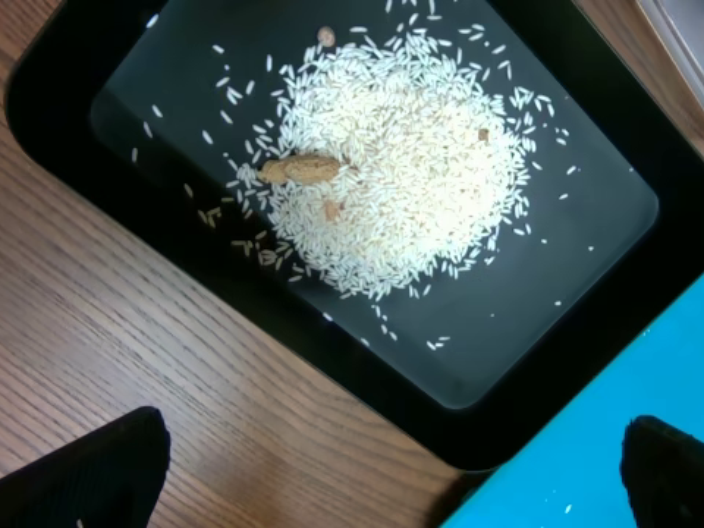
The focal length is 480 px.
(1) Camera distance of pixel (219,85)?
Options: 22 cm | 10 cm | 48 cm | 105 cm
Solution: 22 cm
(2) please estimate depth for pixel (335,449)
Options: 28 cm | 48 cm
Solution: 28 cm
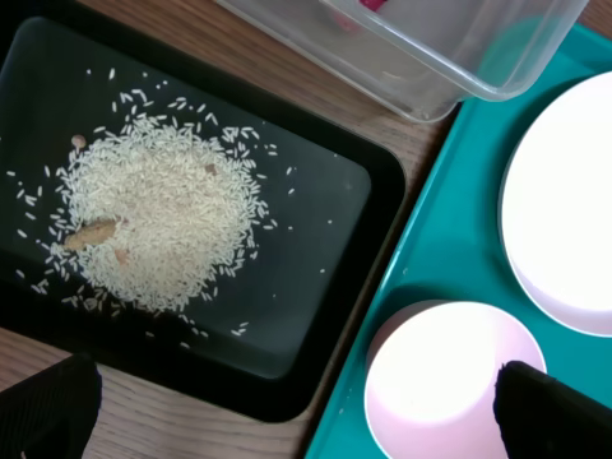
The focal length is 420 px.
(3) Camera distance of pixel (167,148)?
Options: 27 cm | 16 cm
Solution: 27 cm
(4) please estimate depth for pixel (448,297)
Options: 49 cm | 30 cm | 129 cm | 80 cm
Solution: 30 cm
